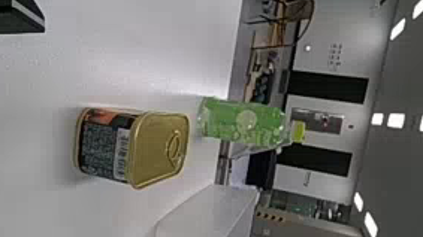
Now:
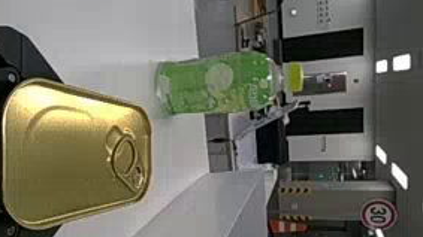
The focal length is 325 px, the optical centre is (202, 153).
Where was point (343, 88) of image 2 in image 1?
[337, 131]
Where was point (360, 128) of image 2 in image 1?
[345, 173]
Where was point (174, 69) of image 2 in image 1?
[215, 105]
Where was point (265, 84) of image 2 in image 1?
[277, 132]
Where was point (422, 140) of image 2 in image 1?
[398, 197]
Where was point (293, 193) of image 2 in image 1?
[268, 219]
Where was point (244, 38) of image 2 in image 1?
[256, 62]
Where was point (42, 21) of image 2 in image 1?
[156, 70]
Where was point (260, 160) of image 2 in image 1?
[248, 181]
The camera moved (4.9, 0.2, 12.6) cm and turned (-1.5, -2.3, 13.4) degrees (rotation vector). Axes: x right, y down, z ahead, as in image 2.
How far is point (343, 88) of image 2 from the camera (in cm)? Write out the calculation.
Match in image 1: (337, 131)
Lens distortion: small
Corrected for the turn = (337, 131) rotated by (1.5, 2.3, -13.4) degrees = (343, 89)
Parallax in y = 89 - 88 = 1 px, too small to triangulate
Depth ≈ 825.7 cm
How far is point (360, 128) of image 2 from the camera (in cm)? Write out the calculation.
Match in image 1: (345, 173)
Lens distortion: small
Corrected for the turn = (345, 173) rotated by (1.5, 2.3, -13.4) degrees = (361, 129)
Parallax in x = 361 - 360 = 1 px, too small to triangulate
Depth ≈ 826.5 cm
